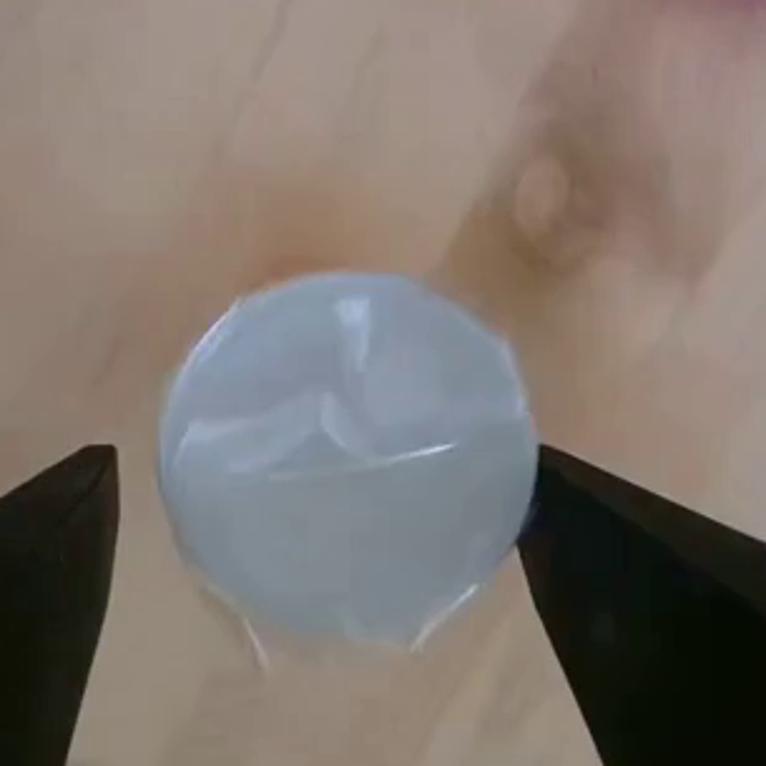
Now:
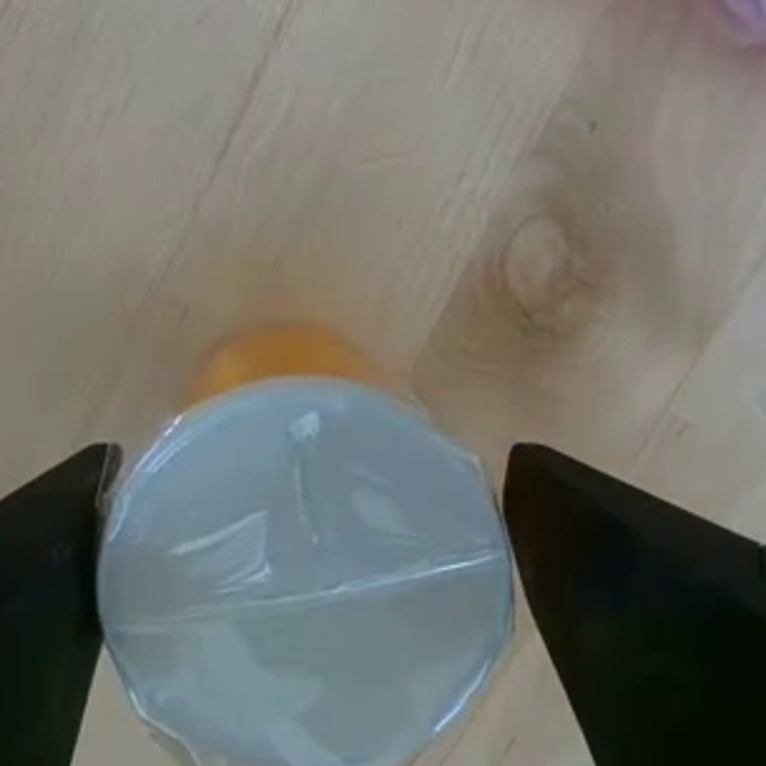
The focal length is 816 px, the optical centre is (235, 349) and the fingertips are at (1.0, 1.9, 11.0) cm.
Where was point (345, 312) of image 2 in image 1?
[357, 254]
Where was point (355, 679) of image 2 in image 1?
[395, 548]
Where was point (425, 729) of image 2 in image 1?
[457, 592]
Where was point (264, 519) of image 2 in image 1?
[308, 400]
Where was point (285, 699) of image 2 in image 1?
[330, 566]
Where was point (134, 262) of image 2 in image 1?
[156, 216]
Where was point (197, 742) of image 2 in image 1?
[245, 604]
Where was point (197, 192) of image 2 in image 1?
[218, 139]
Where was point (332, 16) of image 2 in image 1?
out of view
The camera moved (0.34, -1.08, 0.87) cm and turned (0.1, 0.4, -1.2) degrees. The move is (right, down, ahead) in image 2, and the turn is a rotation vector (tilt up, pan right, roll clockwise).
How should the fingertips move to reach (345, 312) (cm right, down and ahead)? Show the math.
Same point in image 1: (357, 254)
Lens distortion: small
With the camera's turn undone = (357, 254) rotated by (-0.1, -0.4, 1.2) degrees = (353, 258)
Disparity in y = 258 - 312 = -54 px
Pixels from centre = 258 - 349 = -91 px
Depth = (focal length * move down - pixels from centre * move ahead) / disparity = (816 * (-1.08) - (-91) * 0.87) / (-54) = (-881.28 - (-79.17)) / (-54) = -802.11 / (-54) = 14.9 cm
Right of the camera = (x - centre x) * depth / focal length = (345 - 235) * 14.9 / 816 = 2.0 cm
Down from the camera = (y - centre y) * depth / focal length = (312 - 349) * 14.9 / 816 = -0.7 cm
From the fingertips = (right, down, depth) - fingertips = (2.0, -0.7, 14.9) - (1.0, 1.9, 11.0) = (1.0, -2.6, 3.9) cm
Would the fingertips close on that exact spot? no
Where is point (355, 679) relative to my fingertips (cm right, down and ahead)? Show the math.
Same point in image 1: (395, 548)
Lens distortion: small
With the camera's turn undone = (395, 548) rotated by (-0.1, -0.4, 1.2) degrees = (385, 552)
Disparity in y = 552 - 679 = -127 px
Pixels from centre = 552 - 349 = 203 px
Depth = (focal length * move down - pixels from centre * move ahead) / disparity = (816 * (-1.08) - 203 * 0.87) / (-127) = (-881.28 - 176.61) / (-127) = -1057.89 / (-127) = 8.3 cm
Right of the camera = (x - centre x) * depth / focal length = (355 - 235) * 8.3 / 816 = 1.2 cm
Down from the camera = (y - centre y) * depth / focal length = (679 - 349) * 8.3 / 816 = 3.4 cm
From the fingertips = (right, down, depth) - fingertips = (1.2, 3.4, 8.3) - (1.0, 1.9, 11.0) = (0.2, 1.5, -2.7) cm
Would the fingertips close on that exact spot? maybe
